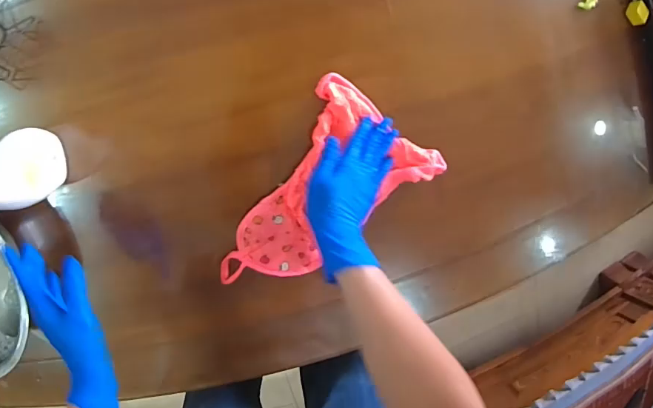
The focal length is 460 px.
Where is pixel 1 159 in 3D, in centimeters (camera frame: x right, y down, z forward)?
(-31.6, -2.9, 36.5)

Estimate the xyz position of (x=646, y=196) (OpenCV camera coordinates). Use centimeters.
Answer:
(61.0, 2.3, 71.6)

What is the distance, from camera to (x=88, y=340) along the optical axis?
0.376 meters

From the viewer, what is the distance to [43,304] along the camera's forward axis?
0.364m

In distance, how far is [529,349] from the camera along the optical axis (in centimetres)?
122.3

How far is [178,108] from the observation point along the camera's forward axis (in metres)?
0.535

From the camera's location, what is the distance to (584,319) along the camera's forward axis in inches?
49.01

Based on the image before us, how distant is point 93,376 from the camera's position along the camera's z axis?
14.79 inches

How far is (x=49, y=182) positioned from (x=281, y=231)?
0.288m

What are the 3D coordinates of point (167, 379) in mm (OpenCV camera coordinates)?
(-216, 261, 596)

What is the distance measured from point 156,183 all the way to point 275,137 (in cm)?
16.6

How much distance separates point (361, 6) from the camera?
1.774 feet

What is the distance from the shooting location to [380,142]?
1.837 feet

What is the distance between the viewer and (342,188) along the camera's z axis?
1.688ft
